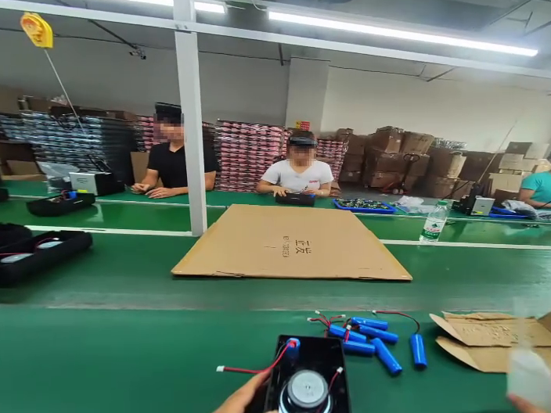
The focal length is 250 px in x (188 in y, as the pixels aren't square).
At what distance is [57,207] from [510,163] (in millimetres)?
8185

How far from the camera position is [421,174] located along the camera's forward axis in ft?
16.384

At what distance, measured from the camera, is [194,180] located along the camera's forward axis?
815mm

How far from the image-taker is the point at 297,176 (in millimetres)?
1542

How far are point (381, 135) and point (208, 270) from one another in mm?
5469

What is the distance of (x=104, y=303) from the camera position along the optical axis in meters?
0.560

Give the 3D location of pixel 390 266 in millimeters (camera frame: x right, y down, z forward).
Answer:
(345, 237, 681)

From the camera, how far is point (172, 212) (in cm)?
144.0

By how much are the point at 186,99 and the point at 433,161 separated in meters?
5.904

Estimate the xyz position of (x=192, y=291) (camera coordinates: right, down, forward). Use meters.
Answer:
(-0.183, 0.257, 0.593)

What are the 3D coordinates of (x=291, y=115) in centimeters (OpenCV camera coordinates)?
(43.9, -286.3, 590.9)

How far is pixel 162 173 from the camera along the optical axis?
1.818m

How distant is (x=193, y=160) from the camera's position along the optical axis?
0.791m

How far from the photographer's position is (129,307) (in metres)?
0.547

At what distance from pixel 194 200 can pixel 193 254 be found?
0.234 m

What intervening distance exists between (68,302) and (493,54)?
5.454 ft

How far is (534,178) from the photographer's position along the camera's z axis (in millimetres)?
1710

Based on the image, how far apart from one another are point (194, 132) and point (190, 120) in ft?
0.140
